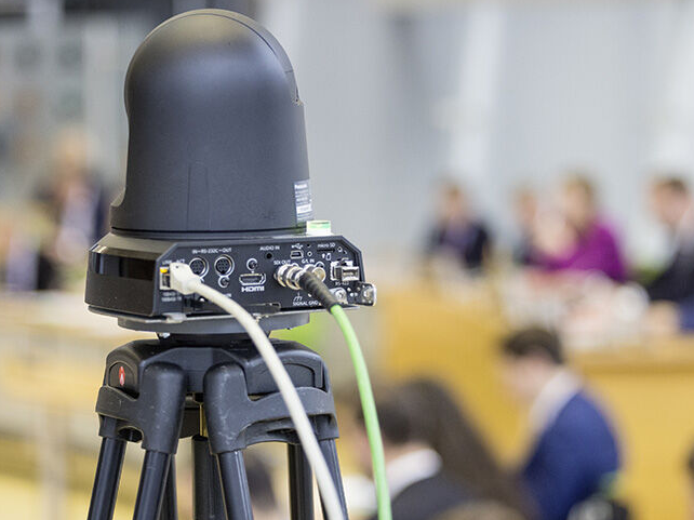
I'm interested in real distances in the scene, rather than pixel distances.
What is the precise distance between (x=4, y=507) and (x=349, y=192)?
6.47m

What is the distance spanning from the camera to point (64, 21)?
13251mm

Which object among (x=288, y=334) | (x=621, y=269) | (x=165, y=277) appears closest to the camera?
(x=165, y=277)

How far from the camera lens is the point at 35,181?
1282 centimetres

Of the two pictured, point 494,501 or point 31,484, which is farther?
point 31,484

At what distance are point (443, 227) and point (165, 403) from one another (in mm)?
9808

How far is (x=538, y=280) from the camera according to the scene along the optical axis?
874cm

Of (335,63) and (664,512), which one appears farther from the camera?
(335,63)

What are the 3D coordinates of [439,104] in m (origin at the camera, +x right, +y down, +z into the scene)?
(0.89, -1.50, 13.13)

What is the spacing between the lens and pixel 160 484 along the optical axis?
112cm

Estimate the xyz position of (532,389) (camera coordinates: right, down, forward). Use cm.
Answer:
(65, 46, 481)

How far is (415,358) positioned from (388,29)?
18.5 feet

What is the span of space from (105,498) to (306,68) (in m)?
12.1

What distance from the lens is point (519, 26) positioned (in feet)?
41.7

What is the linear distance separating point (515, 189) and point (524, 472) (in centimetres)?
731

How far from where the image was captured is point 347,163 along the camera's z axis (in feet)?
42.6

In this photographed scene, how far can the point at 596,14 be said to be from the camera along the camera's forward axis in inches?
482

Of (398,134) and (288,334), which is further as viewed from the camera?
(398,134)

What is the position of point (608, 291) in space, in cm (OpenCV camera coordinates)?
(145, 17, 758)

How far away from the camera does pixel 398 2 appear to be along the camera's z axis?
10836 mm

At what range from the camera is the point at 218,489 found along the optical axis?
1.25 meters

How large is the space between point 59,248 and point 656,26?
5.85 metres

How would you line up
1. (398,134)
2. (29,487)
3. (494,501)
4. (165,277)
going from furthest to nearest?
1. (398,134)
2. (29,487)
3. (494,501)
4. (165,277)
